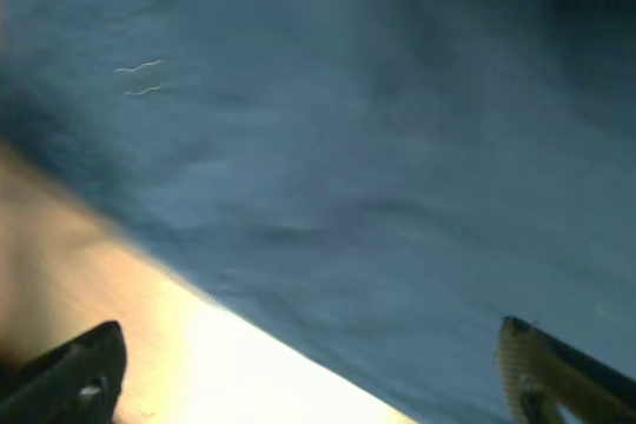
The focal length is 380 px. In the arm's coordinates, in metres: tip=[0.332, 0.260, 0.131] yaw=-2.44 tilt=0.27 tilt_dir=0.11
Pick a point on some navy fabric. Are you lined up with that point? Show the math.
Navy fabric: at (393, 164)
Spot straight below the gripper: (362, 204)
Offset right in the picture ≈ 0.016 m
Offset up in the picture ≈ 0.025 m
Picture right, in the arm's axes = (cos(yaw), sin(yaw)) = (cos(-2.44), sin(-2.44)) = (-0.764, -0.645)
Picture up, in the arm's axes = (-sin(yaw), cos(yaw)) = (0.645, -0.764)
Move = offset right · picture right + offset up · picture up = 0.016 · (-0.764, -0.645) + 0.025 · (0.645, -0.764) = (0.004, -0.029) m
New position = tip + move = (0.332, 0.260) + (0.004, -0.029) = (0.336, 0.231) m
Distance to move = √(0.004² + (-0.029)²) = 0.029 m
Lined up (within 0.02 m)? 0.029 ≥ 0.02, so no
